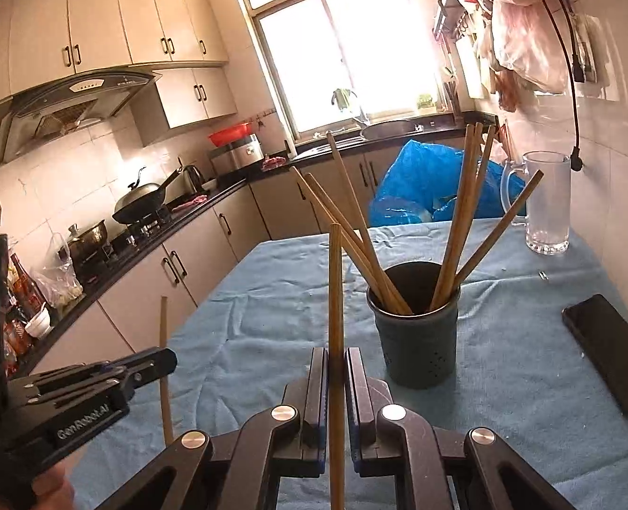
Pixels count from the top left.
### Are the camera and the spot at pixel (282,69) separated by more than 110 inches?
No.

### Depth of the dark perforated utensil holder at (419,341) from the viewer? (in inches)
8.4 inches.

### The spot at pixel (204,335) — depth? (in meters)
0.442 meters.

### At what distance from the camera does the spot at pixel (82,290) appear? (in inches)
32.3 inches.

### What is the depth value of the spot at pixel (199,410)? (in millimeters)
301 millimeters.

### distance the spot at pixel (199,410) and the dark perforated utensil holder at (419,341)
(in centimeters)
27.3 centimeters.

